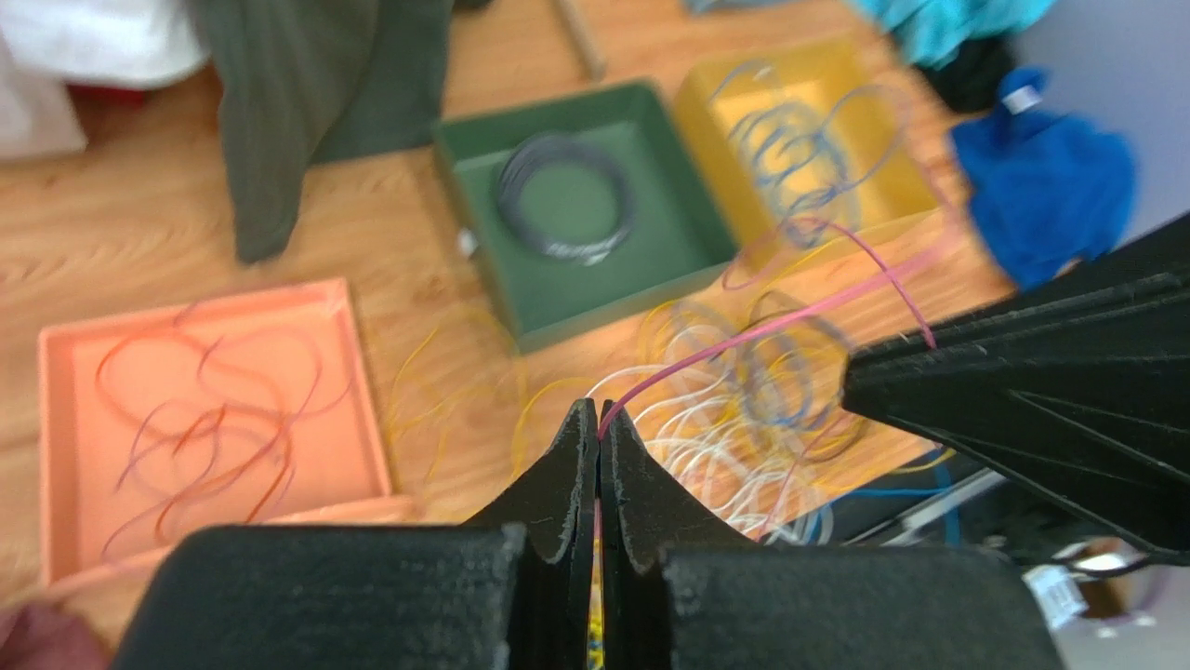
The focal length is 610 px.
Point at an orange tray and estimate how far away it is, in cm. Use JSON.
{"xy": [208, 415], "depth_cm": 40.9}
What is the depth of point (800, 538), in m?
0.476
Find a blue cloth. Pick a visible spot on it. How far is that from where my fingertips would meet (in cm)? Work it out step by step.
Where the fingertips would meet: at (600, 418), depth ≈ 14.9 cm
Blue cloth: at (1051, 170), depth ≈ 60.3 cm
Ahead = object depth − fingertip depth = 60.3 − 14.9 = 45.4 cm
Right of the fingertips ≈ 45.4 cm
Down from the fingertips ≈ -19.0 cm
Straight-line distance = √(ahead² + right² + down²) = √(45.4² + 45.4² + (-19.0)²) = 67.0 cm
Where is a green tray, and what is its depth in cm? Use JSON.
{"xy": [555, 296], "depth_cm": 49.7}
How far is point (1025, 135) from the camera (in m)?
0.635
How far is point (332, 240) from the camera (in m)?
0.472
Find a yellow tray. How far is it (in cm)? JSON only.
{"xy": [815, 73], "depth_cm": 62.2}
